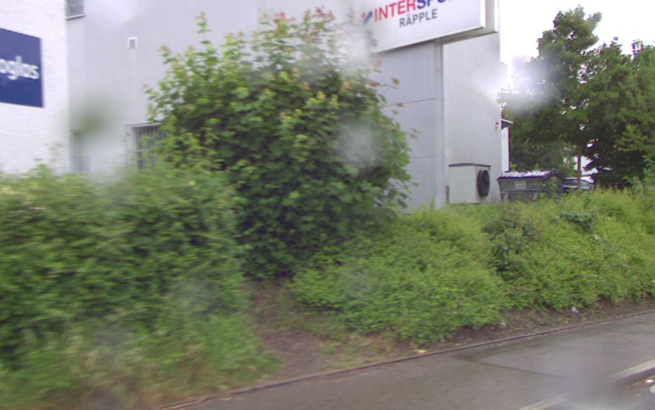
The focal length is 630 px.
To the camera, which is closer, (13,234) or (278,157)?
(13,234)

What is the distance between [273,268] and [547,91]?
17.6 metres

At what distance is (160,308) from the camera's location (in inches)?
218

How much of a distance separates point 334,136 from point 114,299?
3.96 meters

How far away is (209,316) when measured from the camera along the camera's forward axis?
5923 millimetres

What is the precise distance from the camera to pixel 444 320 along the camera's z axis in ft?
24.7

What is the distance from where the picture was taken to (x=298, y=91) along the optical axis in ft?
27.5

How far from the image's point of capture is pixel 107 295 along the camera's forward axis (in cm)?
511

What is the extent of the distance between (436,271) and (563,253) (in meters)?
3.78

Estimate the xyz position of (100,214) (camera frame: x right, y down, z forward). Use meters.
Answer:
(-1.90, 0.08, 5.11)

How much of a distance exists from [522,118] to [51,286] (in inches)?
851

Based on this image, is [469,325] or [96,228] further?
[469,325]

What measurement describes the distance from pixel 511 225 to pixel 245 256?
536cm

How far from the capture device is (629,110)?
22.1 meters

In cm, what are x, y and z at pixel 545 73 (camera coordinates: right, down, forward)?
(768, -451, 2378)

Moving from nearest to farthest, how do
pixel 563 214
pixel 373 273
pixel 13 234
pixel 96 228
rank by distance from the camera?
1. pixel 13 234
2. pixel 96 228
3. pixel 373 273
4. pixel 563 214

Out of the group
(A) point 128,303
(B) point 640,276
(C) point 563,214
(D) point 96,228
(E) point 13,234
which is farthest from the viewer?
(C) point 563,214

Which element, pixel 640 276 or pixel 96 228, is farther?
pixel 640 276

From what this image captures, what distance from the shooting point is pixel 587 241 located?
38.5ft

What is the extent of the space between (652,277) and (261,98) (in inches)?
338

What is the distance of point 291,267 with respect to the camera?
8.04m

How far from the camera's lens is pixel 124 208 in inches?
214

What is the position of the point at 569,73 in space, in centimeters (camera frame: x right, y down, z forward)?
(838, -442, 2344)
